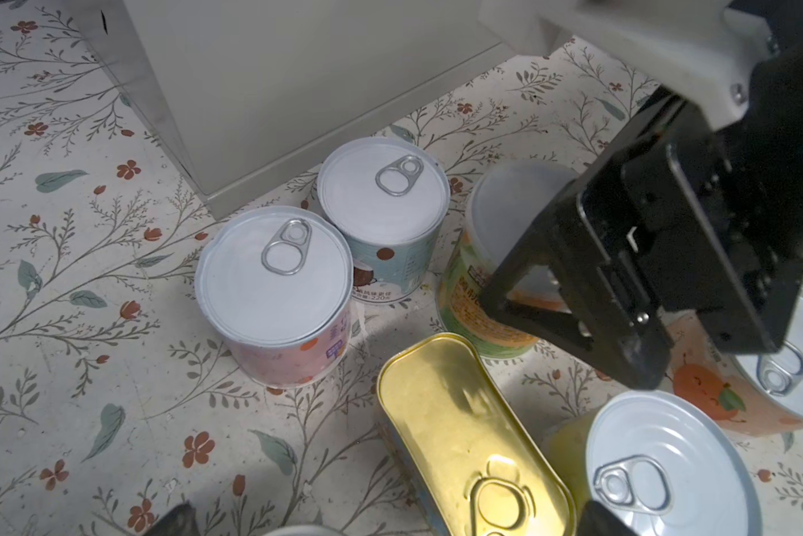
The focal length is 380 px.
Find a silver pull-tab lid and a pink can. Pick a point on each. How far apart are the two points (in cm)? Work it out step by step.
Silver pull-tab lid: pixel (295, 231), depth ≈ 19.9 cm
Pink can: pixel (277, 272), depth ≈ 18.7 cm
Gap in the image plane ≈ 2.2 cm
Depth gap = 19.9 - 18.7 = 1.2 cm
Distance = √(gap in the image plane² + depth gap²) = √(2.2² + 1.2²) = 2.5 cm
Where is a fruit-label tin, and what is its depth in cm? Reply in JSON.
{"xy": [382, 186], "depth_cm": 21.8}
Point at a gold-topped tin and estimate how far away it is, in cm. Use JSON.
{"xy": [496, 505], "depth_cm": 16.2}
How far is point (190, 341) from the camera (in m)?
0.229
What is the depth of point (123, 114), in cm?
30.3
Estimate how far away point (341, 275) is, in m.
0.191
